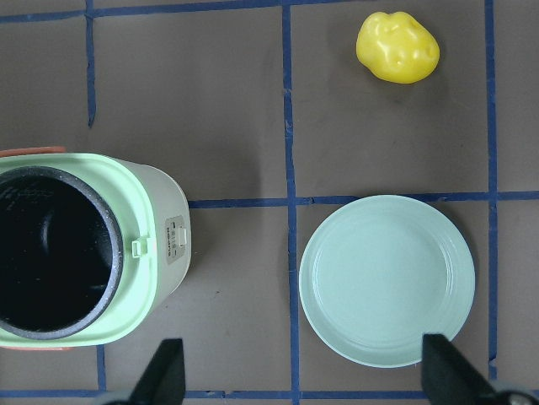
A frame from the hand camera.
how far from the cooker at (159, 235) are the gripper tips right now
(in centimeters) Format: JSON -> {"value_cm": 21.1}
